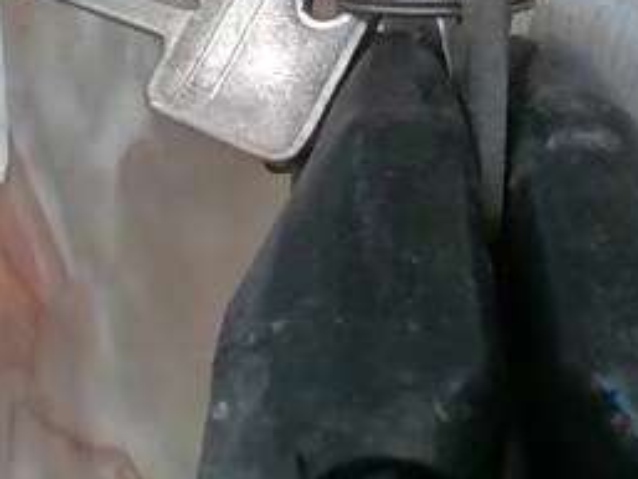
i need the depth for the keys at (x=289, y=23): Roughly 11.0 cm.
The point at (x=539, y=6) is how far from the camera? Roughly 11.1 cm.
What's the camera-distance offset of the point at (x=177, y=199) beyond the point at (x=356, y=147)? Roughly 10.7 cm.
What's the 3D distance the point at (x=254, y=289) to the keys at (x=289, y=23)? Roughly 4.9 cm.
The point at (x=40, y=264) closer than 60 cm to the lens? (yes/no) Yes.
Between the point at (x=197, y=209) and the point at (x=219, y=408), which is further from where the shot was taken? The point at (x=197, y=209).
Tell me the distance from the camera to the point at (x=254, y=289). Roughly 6.9 cm.
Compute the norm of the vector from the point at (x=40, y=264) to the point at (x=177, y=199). Roughly 7.5 cm.
